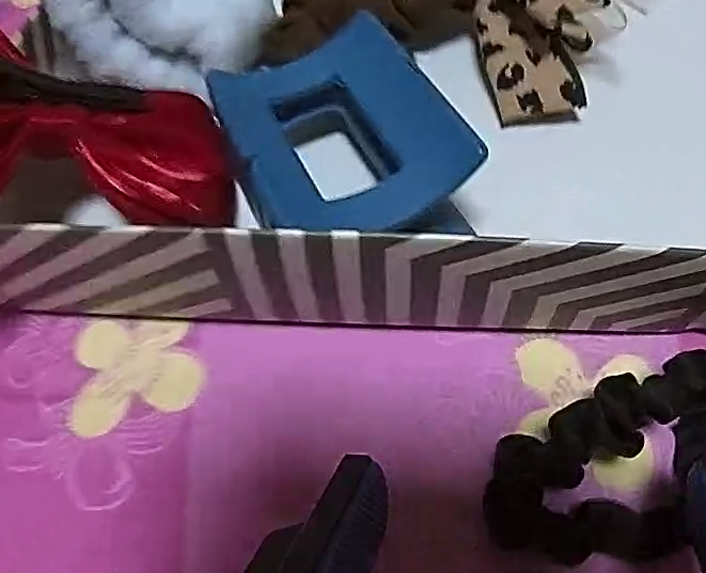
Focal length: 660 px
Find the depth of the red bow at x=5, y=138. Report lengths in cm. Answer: 14.0 cm
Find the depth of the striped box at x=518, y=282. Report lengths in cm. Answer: 12.8 cm
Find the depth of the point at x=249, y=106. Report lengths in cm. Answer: 15.5 cm
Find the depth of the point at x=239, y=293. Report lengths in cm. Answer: 14.2 cm
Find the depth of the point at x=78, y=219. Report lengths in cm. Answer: 17.0 cm
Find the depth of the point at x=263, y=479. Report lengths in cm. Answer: 13.6 cm
